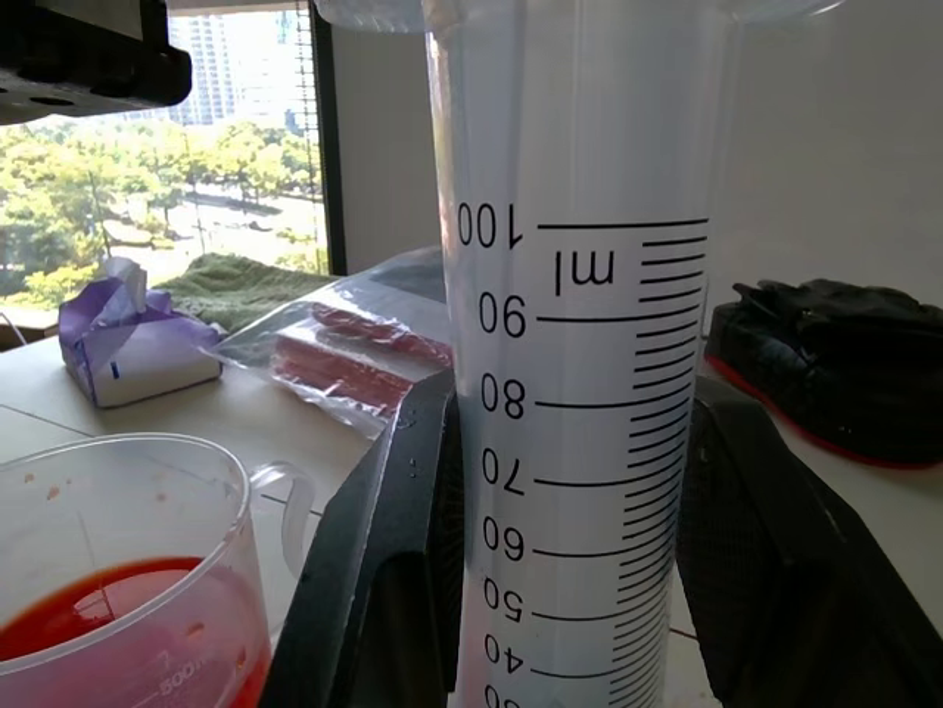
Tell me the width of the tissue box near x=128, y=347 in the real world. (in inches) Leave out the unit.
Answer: 4.1
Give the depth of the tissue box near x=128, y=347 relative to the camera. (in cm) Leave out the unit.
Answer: 45.3
